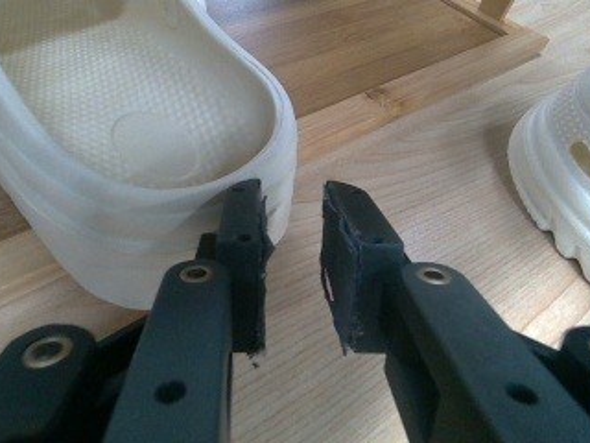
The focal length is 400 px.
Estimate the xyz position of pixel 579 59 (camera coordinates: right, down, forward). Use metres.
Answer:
(0.208, -0.118, 0.307)

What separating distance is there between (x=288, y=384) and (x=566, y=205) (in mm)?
142

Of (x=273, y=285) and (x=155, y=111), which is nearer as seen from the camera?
(x=273, y=285)

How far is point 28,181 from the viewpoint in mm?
104

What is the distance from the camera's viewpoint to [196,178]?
168mm

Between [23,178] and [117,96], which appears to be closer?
[23,178]

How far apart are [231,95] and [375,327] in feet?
0.40

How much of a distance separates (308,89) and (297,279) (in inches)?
4.74

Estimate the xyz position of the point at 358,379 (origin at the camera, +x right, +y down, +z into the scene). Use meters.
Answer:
(0.022, 0.054, 0.139)

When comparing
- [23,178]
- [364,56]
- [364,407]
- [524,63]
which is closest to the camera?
[23,178]

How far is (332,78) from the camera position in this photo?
0.24 metres

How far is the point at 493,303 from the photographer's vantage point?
0.548 ft

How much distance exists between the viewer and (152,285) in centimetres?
11.9

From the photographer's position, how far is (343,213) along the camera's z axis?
97 millimetres

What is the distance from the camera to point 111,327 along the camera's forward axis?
12.6 centimetres

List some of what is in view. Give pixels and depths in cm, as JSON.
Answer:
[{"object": "cream-white perforated rubber clog", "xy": [106, 157], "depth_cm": 17.1}]

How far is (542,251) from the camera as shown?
0.19m

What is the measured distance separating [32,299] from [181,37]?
132mm
